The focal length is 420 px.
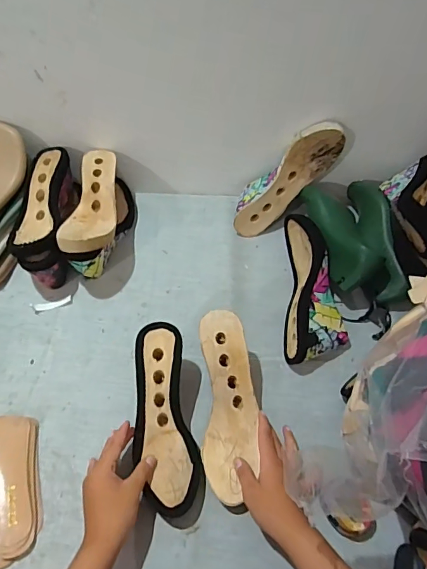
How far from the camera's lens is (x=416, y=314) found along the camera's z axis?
51.7cm

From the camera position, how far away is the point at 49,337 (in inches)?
26.28

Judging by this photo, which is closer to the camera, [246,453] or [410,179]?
[246,453]

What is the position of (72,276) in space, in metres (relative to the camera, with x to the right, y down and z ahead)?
(-0.242, -0.014, 0.729)

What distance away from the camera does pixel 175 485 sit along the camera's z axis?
0.53 meters

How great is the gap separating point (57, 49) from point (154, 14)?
0.15 meters

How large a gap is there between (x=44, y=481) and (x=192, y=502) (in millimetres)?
197

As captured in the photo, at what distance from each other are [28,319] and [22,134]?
1.057ft

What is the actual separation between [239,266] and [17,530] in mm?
487

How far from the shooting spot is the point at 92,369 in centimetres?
64.1

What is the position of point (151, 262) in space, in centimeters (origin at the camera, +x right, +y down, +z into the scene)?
(-11.0, -4.0, 74.9)

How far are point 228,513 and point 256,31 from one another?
680mm

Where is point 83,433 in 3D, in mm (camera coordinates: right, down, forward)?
(-180, 206, 587)

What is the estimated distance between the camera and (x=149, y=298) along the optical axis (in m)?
0.71

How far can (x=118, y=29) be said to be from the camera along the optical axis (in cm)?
59.3

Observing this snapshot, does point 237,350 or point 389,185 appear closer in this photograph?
point 237,350

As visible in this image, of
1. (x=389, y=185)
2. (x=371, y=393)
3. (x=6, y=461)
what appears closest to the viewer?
(x=371, y=393)

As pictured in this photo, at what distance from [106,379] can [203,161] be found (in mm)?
405

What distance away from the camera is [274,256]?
2.458 ft

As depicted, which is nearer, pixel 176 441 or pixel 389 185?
pixel 176 441

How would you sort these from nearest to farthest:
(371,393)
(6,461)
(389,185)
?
(371,393)
(6,461)
(389,185)

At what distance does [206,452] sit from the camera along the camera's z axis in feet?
1.82

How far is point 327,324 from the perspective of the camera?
0.63m
